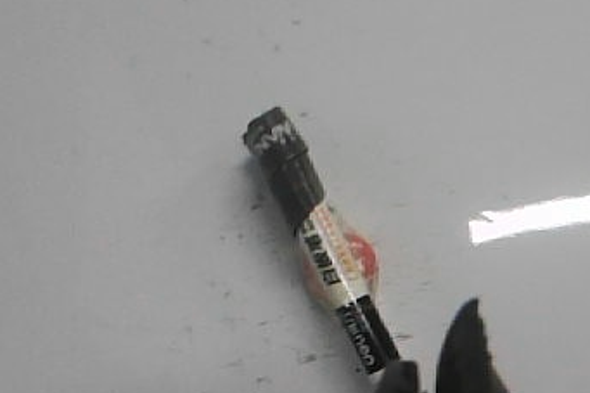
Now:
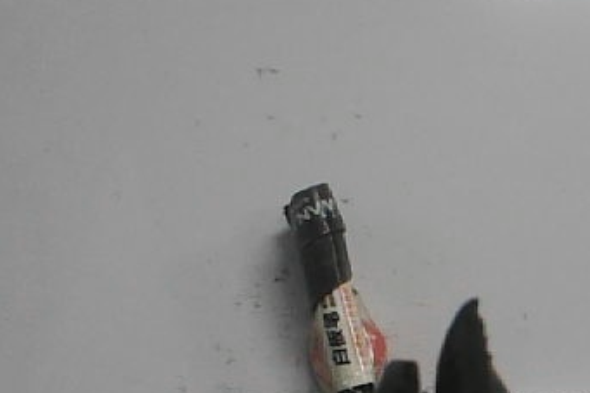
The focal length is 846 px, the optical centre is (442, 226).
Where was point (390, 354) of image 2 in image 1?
[379, 261]
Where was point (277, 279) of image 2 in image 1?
[254, 207]
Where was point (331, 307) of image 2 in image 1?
[311, 230]
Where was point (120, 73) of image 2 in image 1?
[42, 25]
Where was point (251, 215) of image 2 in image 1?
[213, 148]
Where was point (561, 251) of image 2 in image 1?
[529, 123]
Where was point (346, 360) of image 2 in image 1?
[337, 279]
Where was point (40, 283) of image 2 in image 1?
[25, 255]
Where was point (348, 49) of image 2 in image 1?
out of view
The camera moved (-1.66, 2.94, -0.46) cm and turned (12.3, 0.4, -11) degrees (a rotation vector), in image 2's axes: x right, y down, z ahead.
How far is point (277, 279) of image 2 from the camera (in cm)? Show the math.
Same point in image 1: (254, 207)
Lens distortion: small
Without the rotation = (254, 207) rotated by (-12.3, -0.4, 11) degrees = (235, 353)
Disparity in y = 353 − 279 = 74 px
Pixels from centre = 353 − 226 = 127 px
Depth = (focal length × move down − pixels from centre × move ahead) / disparity = (846 × 2.94 − 127 × (-0.46)) / 74 = (2487.24 − (-58.42)) / 74 = 2545.66 / 74 = 34.4 cm
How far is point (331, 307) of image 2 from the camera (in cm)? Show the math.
Same point in image 1: (311, 230)
Lens distortion: small
Without the rotation = (311, 230) rotated by (-12.3, -0.4, 11) degrees = (286, 387)
Disparity in y = 387 − 307 = 80 px
Pixels from centre = 387 − 226 = 161 px
Depth = (focal length × move down − pixels from centre × move ahead) / disparity = (846 × 2.94 − 161 × (-0.46)) / 80 = (2487.24 − (-74.06)) / 80 = 2561.3 / 80 = 32.0 cm
